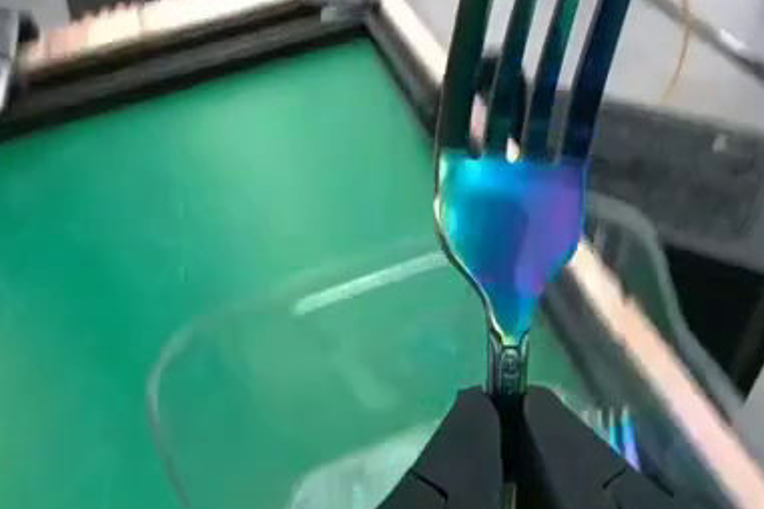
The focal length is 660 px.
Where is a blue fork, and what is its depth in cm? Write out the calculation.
Pixel: (508, 195)
Edges: (438, 146), (586, 180)
Apparent size = sqrt((586 - 438)^2 + (180 - 146)^2) = 152 px
Physical size: about 2.5 cm
Distance from the camera = focal length * physical size / apparent size = 660 * 2.5 / 152 = 10.9 cm
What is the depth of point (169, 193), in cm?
45.9
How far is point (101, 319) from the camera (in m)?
0.384
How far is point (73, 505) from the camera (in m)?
0.307
